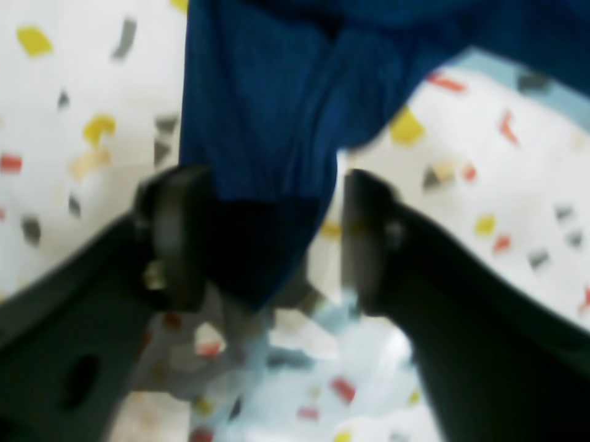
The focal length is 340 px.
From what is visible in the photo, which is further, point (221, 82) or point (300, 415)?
point (300, 415)

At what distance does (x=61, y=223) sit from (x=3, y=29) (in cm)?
6.7

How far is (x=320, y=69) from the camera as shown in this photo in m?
0.099

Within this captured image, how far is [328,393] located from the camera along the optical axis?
0.444 ft

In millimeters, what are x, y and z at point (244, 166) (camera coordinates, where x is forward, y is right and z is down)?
(104, -16, -17)

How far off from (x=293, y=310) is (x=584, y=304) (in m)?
0.106

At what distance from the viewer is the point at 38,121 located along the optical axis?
0.111 m

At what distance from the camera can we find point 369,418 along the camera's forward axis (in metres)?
0.138

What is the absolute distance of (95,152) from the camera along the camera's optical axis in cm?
11.4

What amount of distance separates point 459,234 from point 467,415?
0.067m

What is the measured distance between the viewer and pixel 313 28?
104mm

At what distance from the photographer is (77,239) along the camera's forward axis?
120mm

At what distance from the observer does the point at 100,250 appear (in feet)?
0.245

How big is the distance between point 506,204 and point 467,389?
0.247ft

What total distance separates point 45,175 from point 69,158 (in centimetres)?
1.1

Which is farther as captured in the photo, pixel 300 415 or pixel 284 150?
pixel 300 415

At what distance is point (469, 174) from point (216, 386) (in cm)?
12.4

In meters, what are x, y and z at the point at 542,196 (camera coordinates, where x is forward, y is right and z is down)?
(0.119, 0.084, -0.009)

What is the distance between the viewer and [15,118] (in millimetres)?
111

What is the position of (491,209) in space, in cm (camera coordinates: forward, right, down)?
(12.0, 6.7, -0.4)

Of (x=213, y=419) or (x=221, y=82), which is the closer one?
(x=221, y=82)
